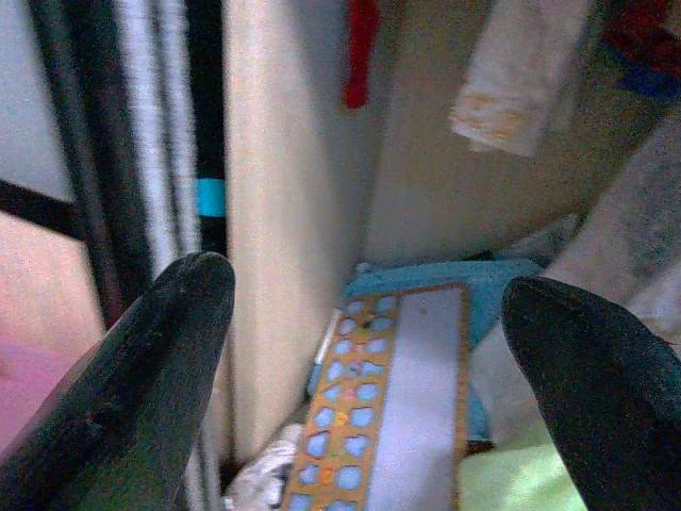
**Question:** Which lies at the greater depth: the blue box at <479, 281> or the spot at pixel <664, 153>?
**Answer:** Seen from the camera, of the blue box at <479, 281> and the spot at pixel <664, 153> the further one is the blue box at <479, 281>.

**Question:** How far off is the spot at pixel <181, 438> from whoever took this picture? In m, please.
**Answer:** Seen from the camera, the spot at pixel <181, 438> lies at a depth of 0.073 m.

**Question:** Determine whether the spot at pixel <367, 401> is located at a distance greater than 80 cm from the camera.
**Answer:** nope

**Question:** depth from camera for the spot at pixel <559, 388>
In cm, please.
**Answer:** The spot at pixel <559, 388> sits 8.1 cm from the camera.

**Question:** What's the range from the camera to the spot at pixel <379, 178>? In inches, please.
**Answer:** From where the picture was taken, the spot at pixel <379, 178> is about 26.6 in away.

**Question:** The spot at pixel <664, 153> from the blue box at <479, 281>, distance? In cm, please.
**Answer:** Taking depth into account, the spot at pixel <664, 153> and the blue box at <479, 281> are 28.3 cm apart.

